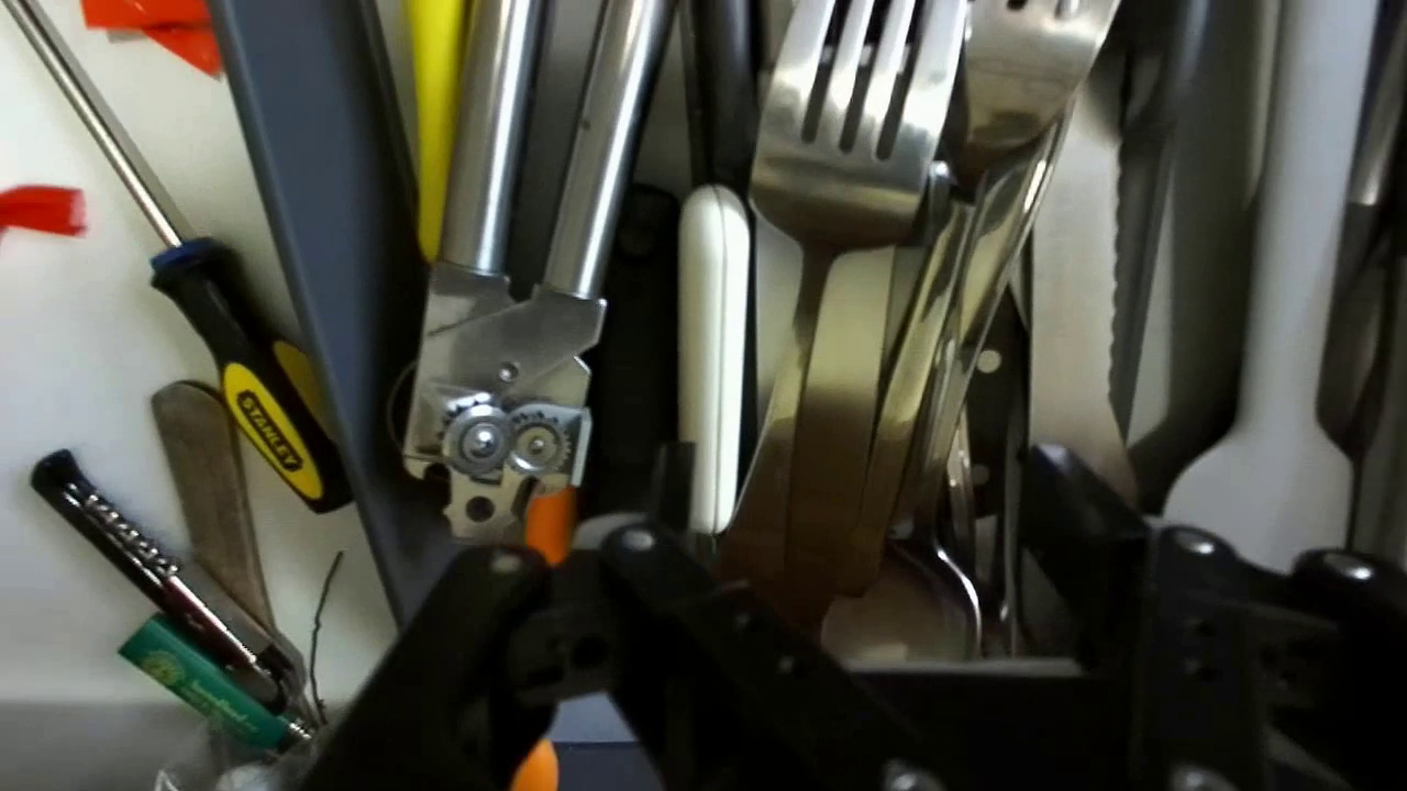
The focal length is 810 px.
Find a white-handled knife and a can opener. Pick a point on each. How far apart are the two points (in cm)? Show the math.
White-handled knife: at (716, 341), depth ≈ 23.2 cm
Can opener: at (506, 341), depth ≈ 22.8 cm
Difference across the image ≈ 5.9 cm
Depth difference = 23.2 - 22.8 = 0.4 cm
Distance = √(difference across the image² + depth difference²) = √(5.9² + 0.4²) = 5.9 cm
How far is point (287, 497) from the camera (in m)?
0.310
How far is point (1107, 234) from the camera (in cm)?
21.7
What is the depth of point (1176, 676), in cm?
8.5
